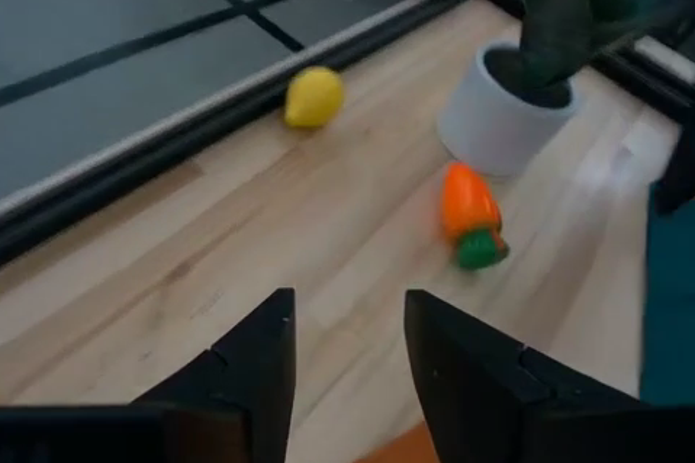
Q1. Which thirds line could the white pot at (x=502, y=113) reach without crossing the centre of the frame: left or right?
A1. right

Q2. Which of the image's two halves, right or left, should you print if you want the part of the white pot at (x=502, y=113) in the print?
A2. right

